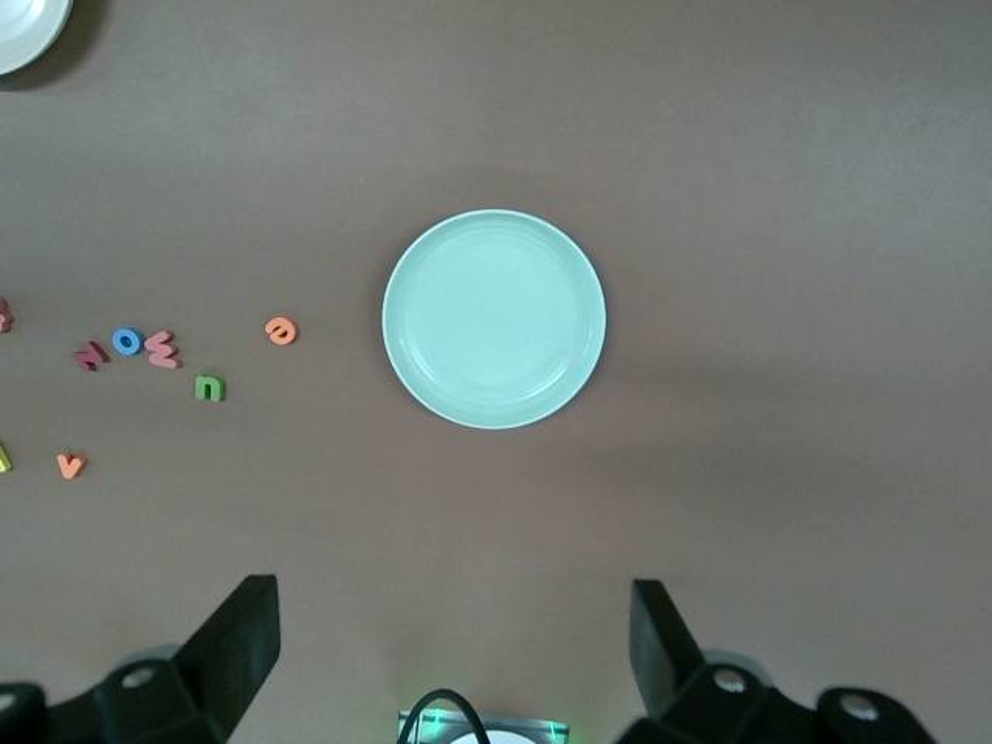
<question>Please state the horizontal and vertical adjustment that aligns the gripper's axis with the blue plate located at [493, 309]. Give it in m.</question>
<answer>0.009 metres to the right; 0.074 metres up</answer>
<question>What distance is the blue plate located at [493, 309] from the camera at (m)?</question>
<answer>0.551 metres</answer>
